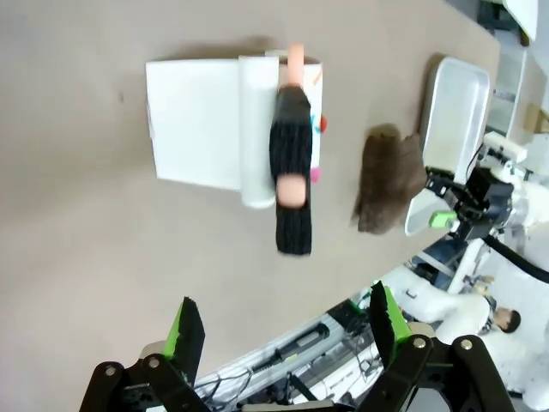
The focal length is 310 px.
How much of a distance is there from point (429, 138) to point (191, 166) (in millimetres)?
479

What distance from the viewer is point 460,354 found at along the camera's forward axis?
8.7 centimetres

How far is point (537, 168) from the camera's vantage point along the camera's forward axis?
2.437 meters

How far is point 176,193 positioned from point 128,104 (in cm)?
9.8

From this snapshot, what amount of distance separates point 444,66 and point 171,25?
462mm

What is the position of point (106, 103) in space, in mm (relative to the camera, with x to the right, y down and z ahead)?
(-137, -94, 206)

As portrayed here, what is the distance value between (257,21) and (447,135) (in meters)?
0.511

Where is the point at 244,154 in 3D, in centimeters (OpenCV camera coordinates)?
(-2.6, -4.8, 21.2)

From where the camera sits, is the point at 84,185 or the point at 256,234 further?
the point at 256,234

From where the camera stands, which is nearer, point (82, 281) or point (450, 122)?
point (82, 281)

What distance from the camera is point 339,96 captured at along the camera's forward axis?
0.351 metres

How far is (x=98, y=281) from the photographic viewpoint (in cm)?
27.1

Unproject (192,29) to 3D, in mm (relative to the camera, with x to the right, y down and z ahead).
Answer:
(-73, -160, 217)

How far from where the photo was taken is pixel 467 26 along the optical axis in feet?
1.505

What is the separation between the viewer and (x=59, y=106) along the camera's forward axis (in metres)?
0.182

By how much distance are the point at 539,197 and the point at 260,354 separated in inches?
30.05

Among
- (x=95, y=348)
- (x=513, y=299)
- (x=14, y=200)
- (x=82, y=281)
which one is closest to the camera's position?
(x=14, y=200)

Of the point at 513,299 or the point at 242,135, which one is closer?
the point at 242,135

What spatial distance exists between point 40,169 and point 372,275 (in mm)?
627

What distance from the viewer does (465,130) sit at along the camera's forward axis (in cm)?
64.3

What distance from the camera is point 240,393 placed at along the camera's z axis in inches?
32.93

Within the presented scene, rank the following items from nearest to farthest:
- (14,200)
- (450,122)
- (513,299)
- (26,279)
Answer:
(14,200) → (26,279) → (450,122) → (513,299)

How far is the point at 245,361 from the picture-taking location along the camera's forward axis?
0.787m
